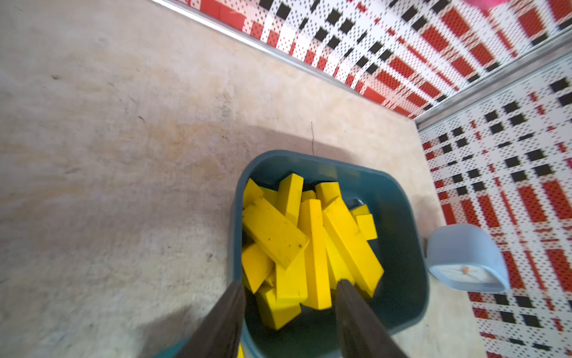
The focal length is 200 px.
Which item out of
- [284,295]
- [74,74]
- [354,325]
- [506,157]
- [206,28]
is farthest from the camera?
[506,157]

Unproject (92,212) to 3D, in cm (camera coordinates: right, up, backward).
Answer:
(-15.8, -2.7, -16.1)

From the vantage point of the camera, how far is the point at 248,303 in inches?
7.59

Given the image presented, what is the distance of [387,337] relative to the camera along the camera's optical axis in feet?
0.206

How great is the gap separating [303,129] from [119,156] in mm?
228

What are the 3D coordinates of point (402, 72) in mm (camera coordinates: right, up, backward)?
(253, 218, -450)

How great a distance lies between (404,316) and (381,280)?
6.5 centimetres

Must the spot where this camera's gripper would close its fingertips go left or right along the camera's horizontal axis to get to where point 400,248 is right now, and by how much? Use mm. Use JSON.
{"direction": "right", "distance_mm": 156}

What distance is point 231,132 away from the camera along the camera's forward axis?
0.249 m

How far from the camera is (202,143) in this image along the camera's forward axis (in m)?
0.226

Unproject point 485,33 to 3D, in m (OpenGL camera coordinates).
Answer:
(0.370, 0.254, -0.379)

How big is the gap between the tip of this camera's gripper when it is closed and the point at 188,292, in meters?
0.129

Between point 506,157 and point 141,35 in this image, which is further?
point 506,157

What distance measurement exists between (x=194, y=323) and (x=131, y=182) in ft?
0.423

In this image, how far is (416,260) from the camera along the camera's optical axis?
262mm

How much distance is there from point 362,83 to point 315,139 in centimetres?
24.5

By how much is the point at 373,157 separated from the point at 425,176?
184mm

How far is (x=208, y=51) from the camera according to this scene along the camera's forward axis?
269 millimetres

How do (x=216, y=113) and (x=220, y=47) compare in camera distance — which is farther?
(x=220, y=47)

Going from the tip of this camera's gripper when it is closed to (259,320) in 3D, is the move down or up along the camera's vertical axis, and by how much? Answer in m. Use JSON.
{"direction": "down", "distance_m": 0.077}

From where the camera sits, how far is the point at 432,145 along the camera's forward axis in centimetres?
58.2

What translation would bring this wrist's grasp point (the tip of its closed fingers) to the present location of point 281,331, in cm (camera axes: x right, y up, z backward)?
(-0.7, -8.6, -9.4)

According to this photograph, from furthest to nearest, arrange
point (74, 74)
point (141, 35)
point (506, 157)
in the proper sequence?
point (506, 157) > point (141, 35) > point (74, 74)

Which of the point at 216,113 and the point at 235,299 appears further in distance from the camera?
the point at 216,113

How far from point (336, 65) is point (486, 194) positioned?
0.449 m

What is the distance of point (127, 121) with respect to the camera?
7.65 inches

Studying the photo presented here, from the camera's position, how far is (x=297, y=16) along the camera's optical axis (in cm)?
34.0
